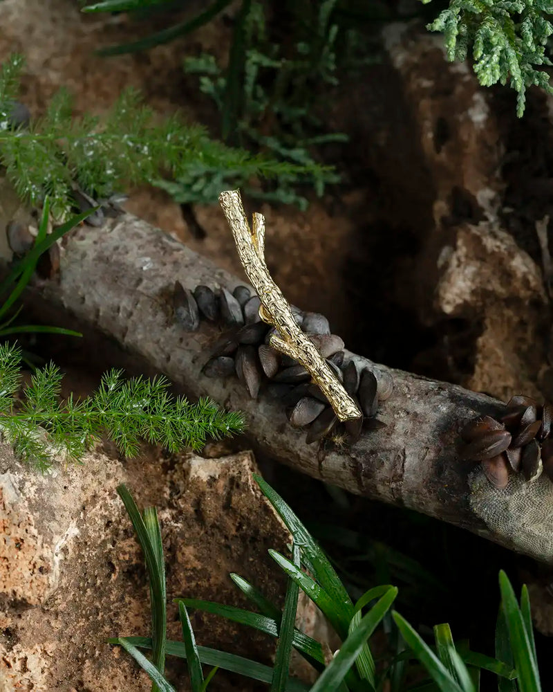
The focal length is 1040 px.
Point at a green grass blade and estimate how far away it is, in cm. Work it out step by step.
Pixel: (312, 556)
Opposite edges: (256, 475), (350, 619)
Size in pixels = sqrt((350 - 256)^2 + (619 - 475)^2) = 172 px
Actual size ≈ 3.8 cm
Depth = focal length * actual size / size in pixels = 1040 * 3.8 / 172 = 23.0 cm
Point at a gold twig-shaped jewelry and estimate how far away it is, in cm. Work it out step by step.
Pixel: (281, 308)
Opposite edges: (221, 194), (343, 420)
Size in pixels = sqrt((343 - 221)^2 + (420 - 194)^2) = 257 px
Actual size ≈ 5.6 cm
Depth = focal length * actual size / size in pixels = 1040 * 5.6 / 257 = 22.7 cm
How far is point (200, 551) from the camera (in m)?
0.241
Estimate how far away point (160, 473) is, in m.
0.248
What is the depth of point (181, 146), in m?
0.280
